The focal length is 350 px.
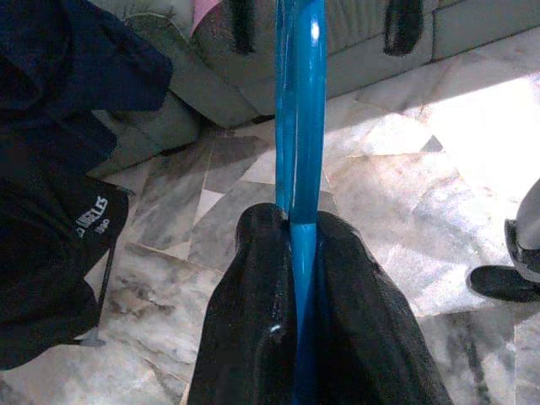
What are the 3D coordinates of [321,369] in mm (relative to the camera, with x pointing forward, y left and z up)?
(67, -10, -33)

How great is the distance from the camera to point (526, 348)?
614mm

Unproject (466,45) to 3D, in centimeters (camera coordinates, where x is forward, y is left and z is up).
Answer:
(91.4, -52.2, 42.3)

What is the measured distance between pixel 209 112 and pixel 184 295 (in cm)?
54.8

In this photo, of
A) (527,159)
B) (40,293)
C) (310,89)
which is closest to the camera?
(310,89)

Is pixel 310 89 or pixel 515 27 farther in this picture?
pixel 515 27

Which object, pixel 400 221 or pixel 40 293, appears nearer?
pixel 40 293

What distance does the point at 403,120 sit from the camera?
92.9 centimetres

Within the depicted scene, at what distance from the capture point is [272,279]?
6.3cm

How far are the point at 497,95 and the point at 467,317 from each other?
1.835ft

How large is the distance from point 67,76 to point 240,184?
1.714 ft

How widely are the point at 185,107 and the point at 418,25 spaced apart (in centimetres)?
102.0

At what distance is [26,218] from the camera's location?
55.5 cm

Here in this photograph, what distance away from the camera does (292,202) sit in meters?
0.080

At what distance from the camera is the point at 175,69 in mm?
892

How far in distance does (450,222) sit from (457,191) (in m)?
0.081

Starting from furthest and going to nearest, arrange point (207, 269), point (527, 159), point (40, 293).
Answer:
1. point (207, 269)
2. point (527, 159)
3. point (40, 293)

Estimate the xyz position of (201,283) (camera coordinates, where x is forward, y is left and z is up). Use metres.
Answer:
(0.950, 0.197, -0.225)

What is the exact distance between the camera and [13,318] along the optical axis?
60.3cm

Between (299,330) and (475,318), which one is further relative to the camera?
(475,318)

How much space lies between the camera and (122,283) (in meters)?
1.078

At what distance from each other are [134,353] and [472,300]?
0.856m

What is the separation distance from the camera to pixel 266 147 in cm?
107.4
